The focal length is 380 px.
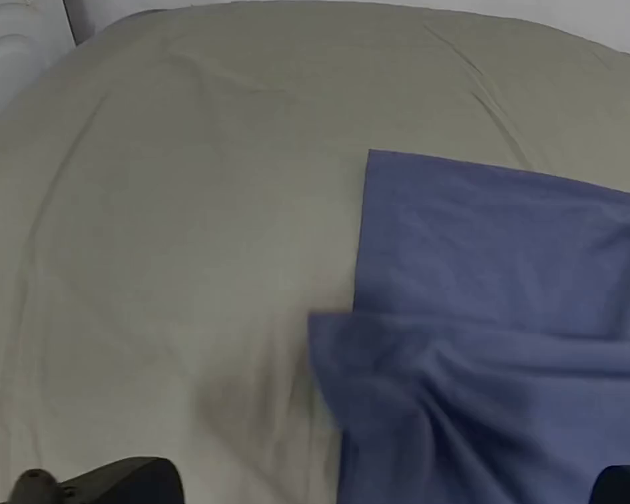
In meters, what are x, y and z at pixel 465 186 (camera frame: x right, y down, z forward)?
(0.112, -0.052, 0.270)

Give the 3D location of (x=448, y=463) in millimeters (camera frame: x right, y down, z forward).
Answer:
(59, 99, 149)

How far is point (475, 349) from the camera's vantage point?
0.184m

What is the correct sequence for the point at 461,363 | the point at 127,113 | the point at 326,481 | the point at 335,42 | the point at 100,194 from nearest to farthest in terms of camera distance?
the point at 326,481, the point at 461,363, the point at 100,194, the point at 127,113, the point at 335,42

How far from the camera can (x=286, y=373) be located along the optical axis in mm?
188

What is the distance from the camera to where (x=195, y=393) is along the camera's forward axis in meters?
0.185

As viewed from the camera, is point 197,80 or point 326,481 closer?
point 326,481

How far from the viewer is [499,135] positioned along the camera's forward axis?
31.4 centimetres

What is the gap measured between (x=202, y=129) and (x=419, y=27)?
1.375 feet

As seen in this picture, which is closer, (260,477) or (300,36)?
(260,477)

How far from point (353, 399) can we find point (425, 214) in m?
0.139

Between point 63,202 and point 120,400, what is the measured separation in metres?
0.211

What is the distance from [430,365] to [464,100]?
0.300 metres

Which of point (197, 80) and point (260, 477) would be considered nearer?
point (260, 477)

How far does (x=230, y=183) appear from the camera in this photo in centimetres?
28.7

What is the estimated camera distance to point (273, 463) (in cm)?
16.0

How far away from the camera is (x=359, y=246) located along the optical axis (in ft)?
0.774

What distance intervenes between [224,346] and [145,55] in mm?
537

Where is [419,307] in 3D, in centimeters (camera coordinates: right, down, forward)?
(5.8, 3.1, 20.5)

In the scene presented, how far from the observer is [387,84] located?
383mm

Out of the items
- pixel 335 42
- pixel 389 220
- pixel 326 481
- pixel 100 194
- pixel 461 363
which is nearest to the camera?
pixel 326 481

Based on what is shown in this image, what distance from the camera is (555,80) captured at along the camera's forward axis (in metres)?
0.415

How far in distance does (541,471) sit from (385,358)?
0.099 m
